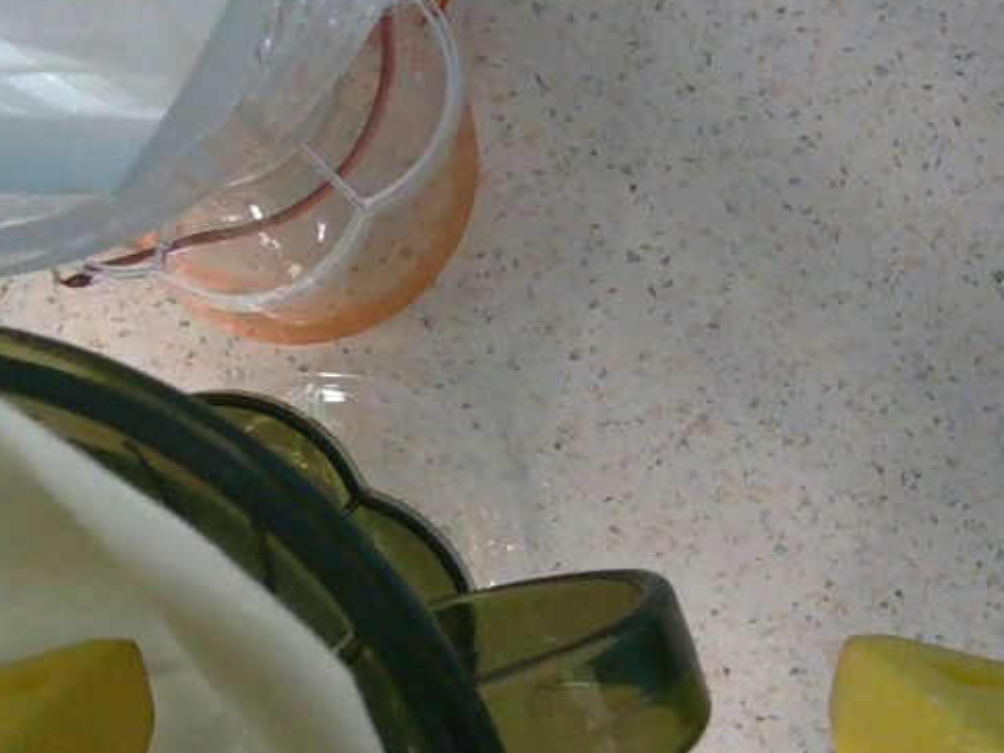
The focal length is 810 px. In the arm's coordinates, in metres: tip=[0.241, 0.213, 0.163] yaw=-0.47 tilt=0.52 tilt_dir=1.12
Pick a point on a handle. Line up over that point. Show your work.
Handle: pixel (588, 671)
Spot straight below the gripper: (489, 679)
Error right in the picture ≈ 0.008 m
Error up in the picture ≈ 0.008 m
Picture right, in the arm's axes = (cos(yaw), sin(yaw)) = (cos(-0.47), sin(-0.47)) = (0.892, -0.453)
Picture up, in the arm's axes = (-sin(yaw), cos(yaw)) = (0.453, 0.892)
Move = error right · picture right + error up · picture up = 0.008 · (0.892, -0.453) + 0.008 · (0.453, 0.892) = (0.011, 0.004) m
Goal = tip + move = (0.241, 0.213) + (0.011, 0.004) = (0.252, 0.217) m
Distance to move = √(0.011² + 0.004²) = 0.012 m
Lined up already (within 0.02 m)? 0.012 < 0.02, so yes
